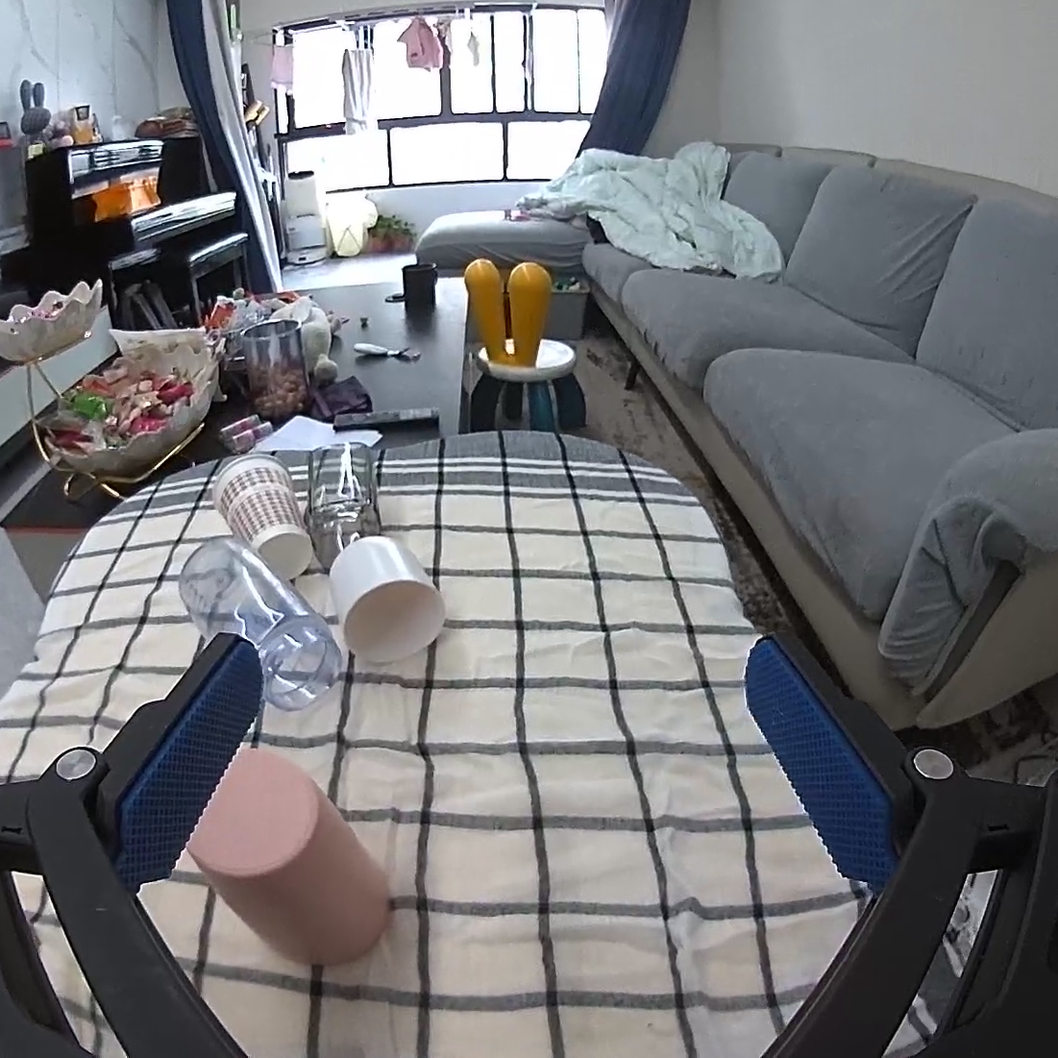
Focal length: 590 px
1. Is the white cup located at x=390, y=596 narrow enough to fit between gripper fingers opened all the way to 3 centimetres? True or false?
false
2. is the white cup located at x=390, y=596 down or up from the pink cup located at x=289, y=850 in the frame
up
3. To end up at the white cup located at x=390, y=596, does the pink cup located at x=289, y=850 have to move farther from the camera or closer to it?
farther
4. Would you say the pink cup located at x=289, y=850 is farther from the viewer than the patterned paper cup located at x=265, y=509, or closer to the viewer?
closer
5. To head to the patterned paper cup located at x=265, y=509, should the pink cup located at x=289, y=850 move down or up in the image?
up
